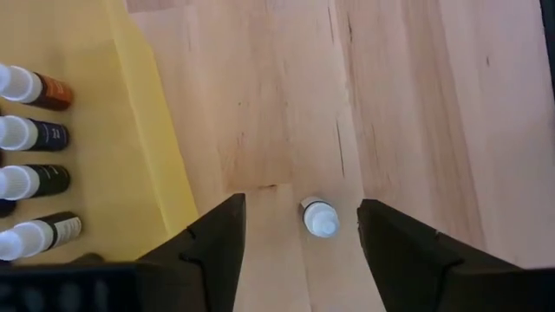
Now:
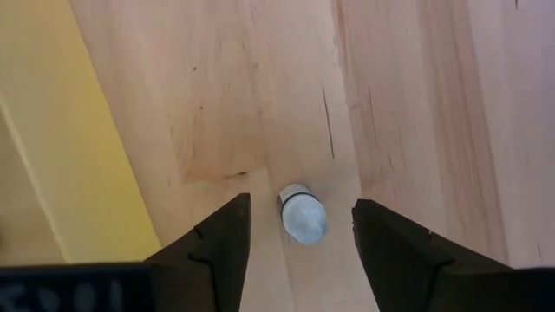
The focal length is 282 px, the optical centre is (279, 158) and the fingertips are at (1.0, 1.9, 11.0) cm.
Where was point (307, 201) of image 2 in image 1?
[323, 208]
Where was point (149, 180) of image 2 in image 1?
[200, 189]
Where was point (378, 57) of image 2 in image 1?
[380, 98]
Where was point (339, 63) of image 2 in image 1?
[349, 102]
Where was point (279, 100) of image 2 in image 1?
[302, 129]
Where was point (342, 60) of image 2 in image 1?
[352, 100]
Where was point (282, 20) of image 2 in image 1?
[306, 69]
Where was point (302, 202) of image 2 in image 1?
[320, 207]
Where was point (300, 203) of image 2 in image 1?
[319, 207]
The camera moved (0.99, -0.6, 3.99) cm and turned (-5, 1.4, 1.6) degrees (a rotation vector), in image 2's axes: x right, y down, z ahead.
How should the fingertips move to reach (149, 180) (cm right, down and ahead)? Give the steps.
Same point in image 1: (200, 189)
Lens distortion: small
With the camera's turn undone = (200, 189) rotated by (5, -1.4, -1.6) degrees = (194, 167)
Parallax in x = 194 - 149 = 45 px
Pixels from centre = 194 - 279 = -85 px
Depth = (focal length * move right - pixels from centre * move ahead) / parallax = (282 * 0.99 - (-85) * 3.99) / 45 = (279.18 - (-339.15)) / 45 = 618.33 / 45 = 13.7 cm
Right of the camera = (x - centre x) * depth / focal length = (149 - 279) * 13.7 / 282 = -6.3 cm
Down from the camera = (y - centre y) * depth / focal length = (180 - 158) * 13.7 / 282 = 1.1 cm
Offset = (right, down, depth) - fingertips = (-6.3, 1.1, 13.7) - (1.0, 1.9, 11.0) = (-7.3, -0.8, 2.7) cm
Between the fingers? no
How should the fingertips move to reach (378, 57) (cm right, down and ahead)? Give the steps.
Same point in image 1: (380, 98)
Lens distortion: small
With the camera's turn undone = (380, 98) rotated by (5, -1.4, -1.6) degrees = (372, 70)
Parallax in y = 70 - 57 = 13 px
Pixels from centre = 70 - 158 = -88 px
Depth = (focal length * move down - pixels from centre * move ahead) / parallax = (282 * (-0.6) - (-88) * 3.99) / 13 = (-169.2 - (-351.12)) / 13 = 181.92 / 13 = 14.0 cm
Right of the camera = (x - centre x) * depth / focal length = (378 - 279) * 14.0 / 282 = 4.9 cm
Down from the camera = (y - centre y) * depth / focal length = (57 - 158) * 14.0 / 282 = -5.0 cm
Offset = (right, down, depth) - fingertips = (4.9, -5.0, 14.0) - (1.0, 1.9, 11.0) = (3.9, -6.9, 3.0) cm
Between the fingers? no
